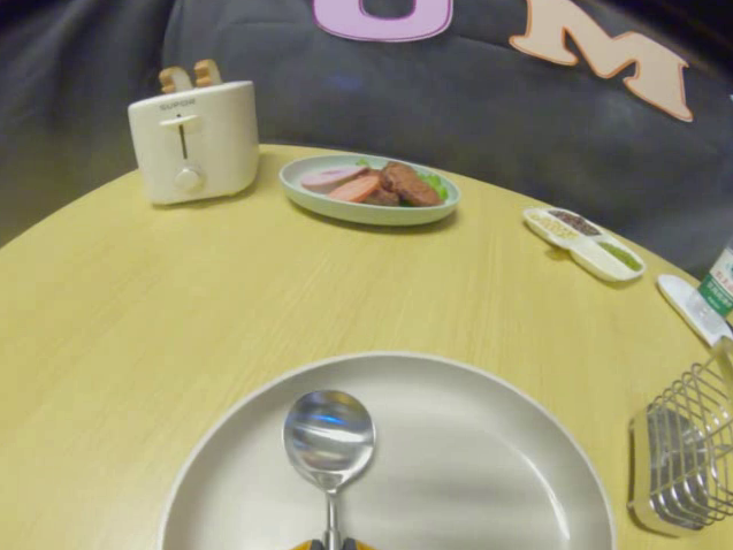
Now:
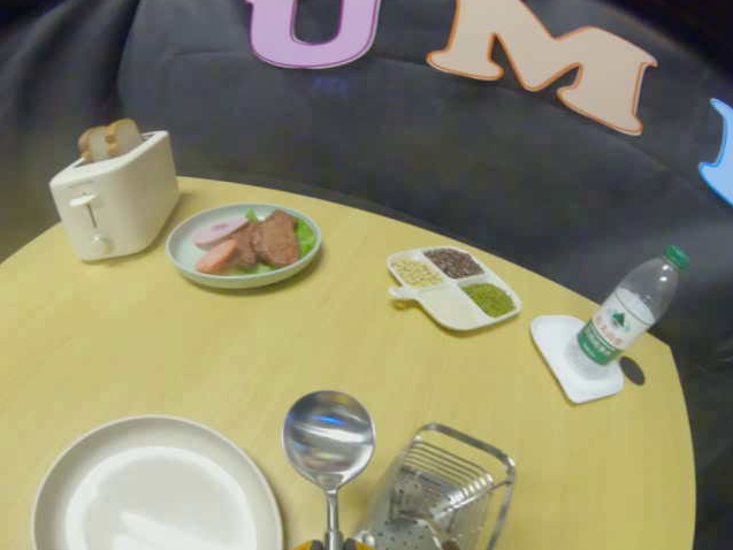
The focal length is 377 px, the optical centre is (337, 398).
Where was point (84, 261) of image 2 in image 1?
[159, 206]
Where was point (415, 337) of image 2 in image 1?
[575, 287]
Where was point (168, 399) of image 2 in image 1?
[354, 342]
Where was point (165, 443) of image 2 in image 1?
[384, 395]
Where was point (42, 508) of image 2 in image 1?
[170, 527]
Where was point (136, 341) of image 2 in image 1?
[271, 276]
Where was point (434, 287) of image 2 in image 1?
[576, 240]
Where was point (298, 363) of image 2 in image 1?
[497, 302]
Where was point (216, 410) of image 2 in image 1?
[429, 352]
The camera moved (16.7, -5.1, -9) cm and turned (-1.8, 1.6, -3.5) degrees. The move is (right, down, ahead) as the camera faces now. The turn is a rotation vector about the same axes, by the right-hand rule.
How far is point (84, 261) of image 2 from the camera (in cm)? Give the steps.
In image 1: (159, 206)
Lens distortion: too large to triangulate
Estimated depth ≈ 44.1 cm
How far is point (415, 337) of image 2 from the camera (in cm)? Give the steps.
In image 1: (575, 287)
Lens distortion: too large to triangulate
Estimated depth ≈ 40.7 cm
